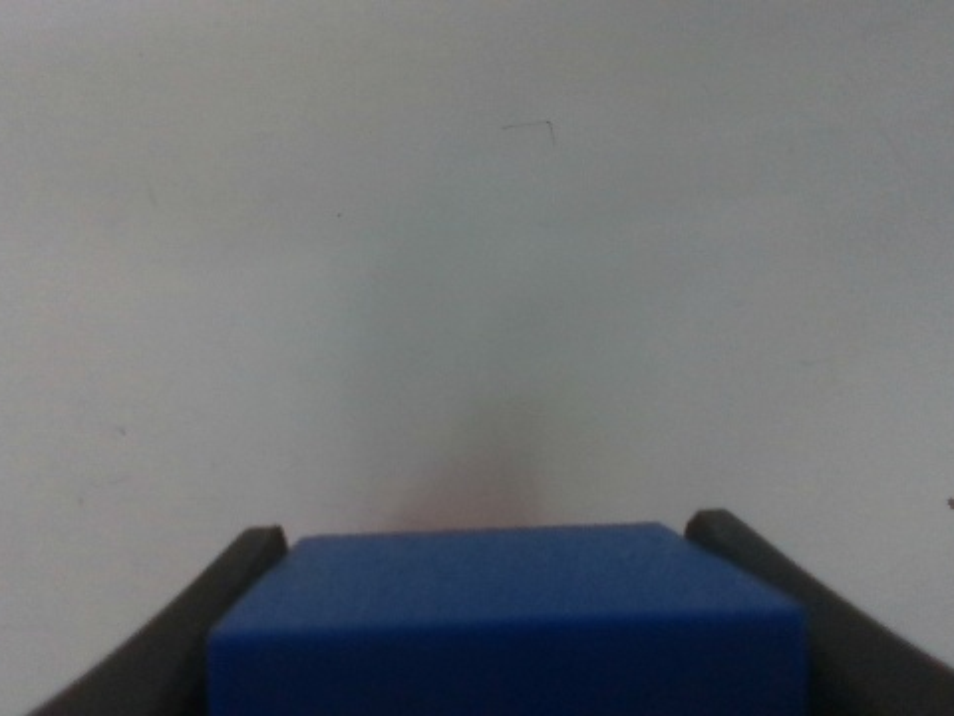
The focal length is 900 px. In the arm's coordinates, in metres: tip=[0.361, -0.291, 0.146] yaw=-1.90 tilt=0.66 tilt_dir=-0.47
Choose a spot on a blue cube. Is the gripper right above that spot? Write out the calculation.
Blue cube: pixel (507, 617)
Going straight down, the gripper lands at: (505, 578)
Error right in the picture ~ -0.003 m
Error up in the picture ~ -0.005 m
Picture right, in the arm's axes = (cos(yaw), sin(yaw)) = (cos(-1.90), sin(-1.90)) = (-0.323, -0.946)
Picture up, in the arm's axes = (-sin(yaw), cos(yaw)) = (0.946, -0.323)
Move = error right * picture right + error up * picture up = -0.003 * (-0.323, -0.946) + (-0.005) * (0.946, -0.323) = (-0.004, 0.004) m
Goal = tip + move = (0.361, -0.291) + (-0.004, 0.004) = (0.357, -0.287) m
Length of the move = sqrt((-0.004)**2 + 0.004**2) = 0.006 m
Lined up (within 0.02 m)? 0.006 < 0.02, so yes
